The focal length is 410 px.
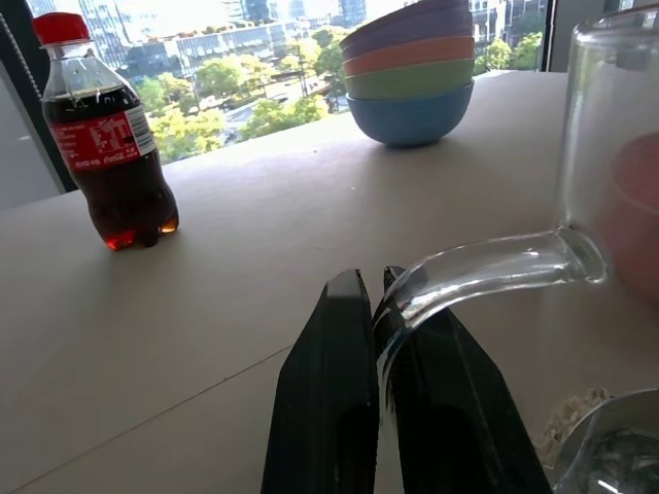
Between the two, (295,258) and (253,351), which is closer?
(253,351)

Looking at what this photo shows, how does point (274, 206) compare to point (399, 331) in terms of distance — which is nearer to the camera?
point (399, 331)

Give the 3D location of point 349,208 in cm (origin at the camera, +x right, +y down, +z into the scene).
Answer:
(1.4, -3.2, 31.0)

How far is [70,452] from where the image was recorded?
147 millimetres

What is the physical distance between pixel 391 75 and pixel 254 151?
20.1cm

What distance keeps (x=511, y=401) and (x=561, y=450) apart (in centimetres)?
7.8

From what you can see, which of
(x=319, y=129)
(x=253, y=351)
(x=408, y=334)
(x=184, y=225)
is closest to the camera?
(x=408, y=334)

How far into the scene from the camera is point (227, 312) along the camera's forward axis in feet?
0.697

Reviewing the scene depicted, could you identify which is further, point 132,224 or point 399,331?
point 132,224

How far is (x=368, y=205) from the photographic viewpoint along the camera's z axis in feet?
1.019

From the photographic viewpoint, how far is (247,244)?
0.922ft

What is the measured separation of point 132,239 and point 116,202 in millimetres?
31

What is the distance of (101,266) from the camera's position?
282 millimetres

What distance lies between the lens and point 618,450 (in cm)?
11.7

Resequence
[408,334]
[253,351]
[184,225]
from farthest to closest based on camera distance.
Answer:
[184,225] → [253,351] → [408,334]

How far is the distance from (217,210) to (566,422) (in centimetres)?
29.1

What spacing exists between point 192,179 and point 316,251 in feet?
0.760

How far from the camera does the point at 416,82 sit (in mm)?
364

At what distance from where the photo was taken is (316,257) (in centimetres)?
25.0

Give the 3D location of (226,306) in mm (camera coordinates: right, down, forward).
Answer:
(-57, 31, 218)

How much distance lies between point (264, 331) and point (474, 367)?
5.52 inches

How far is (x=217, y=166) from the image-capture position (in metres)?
0.457

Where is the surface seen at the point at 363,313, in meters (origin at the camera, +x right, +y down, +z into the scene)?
(0.006, 0.012, 0.074)
